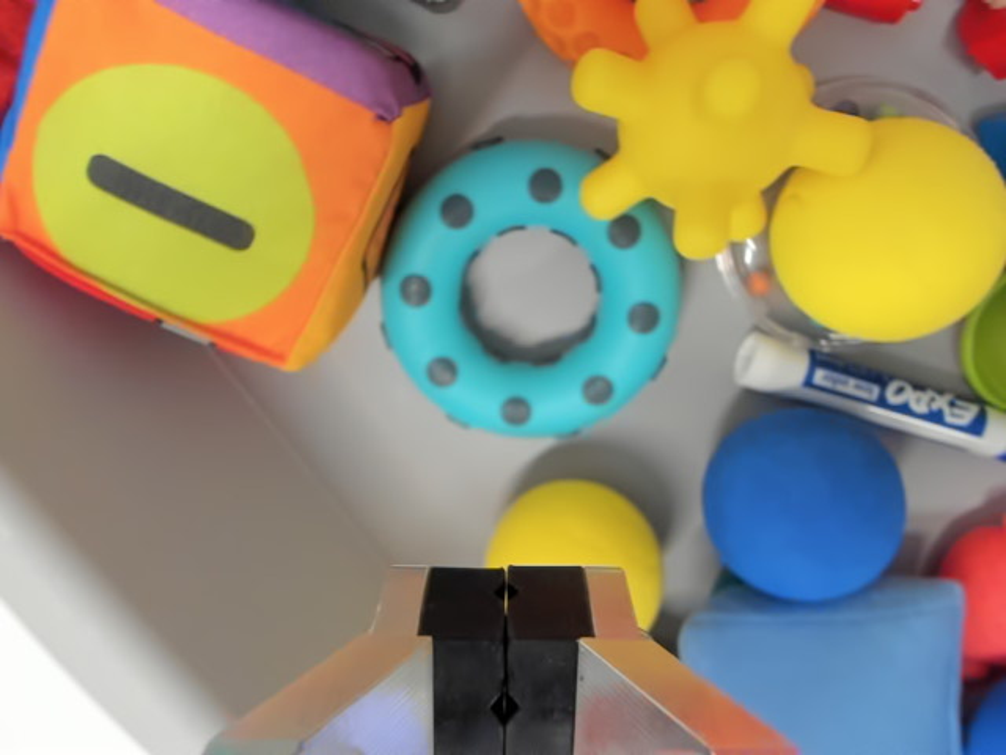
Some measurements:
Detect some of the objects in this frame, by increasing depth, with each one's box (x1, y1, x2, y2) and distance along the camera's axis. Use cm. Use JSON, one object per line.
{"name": "yellow knobbed toy", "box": [572, 0, 871, 258], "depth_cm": 18.9}
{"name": "yellow ball", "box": [770, 118, 1006, 341], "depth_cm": 21.4}
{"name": "blue ball", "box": [704, 409, 905, 601], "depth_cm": 24.3}
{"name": "teal ring with dots", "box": [382, 142, 681, 437], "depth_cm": 24.4}
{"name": "yellow ball", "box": [486, 480, 662, 629], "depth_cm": 25.6}
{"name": "light blue block", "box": [681, 577, 964, 755], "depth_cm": 26.8}

